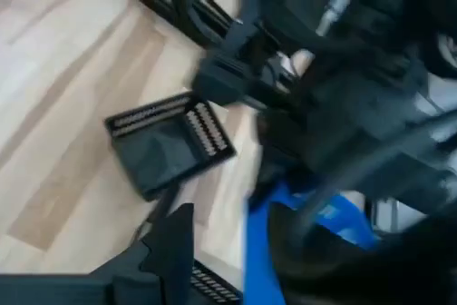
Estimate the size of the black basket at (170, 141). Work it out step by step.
Real size ≈ 15.1 cm
Edge pixels: (121, 164), (214, 114)
Apparent size = √((214 - 121)² + (164 - 114)²) = 106 px
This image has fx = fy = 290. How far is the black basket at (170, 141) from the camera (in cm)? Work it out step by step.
Distance from the camera = focal length · real size / apparent size = 290 · 15.1 / 106 = 41.3 cm
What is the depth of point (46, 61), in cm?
38.5
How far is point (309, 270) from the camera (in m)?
0.071
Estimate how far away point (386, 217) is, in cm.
59.6
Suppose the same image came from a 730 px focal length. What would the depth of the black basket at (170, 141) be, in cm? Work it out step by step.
Distance from the camera = focal length · real size / apparent size = 730 · 15.1 / 106 = 104.0 cm
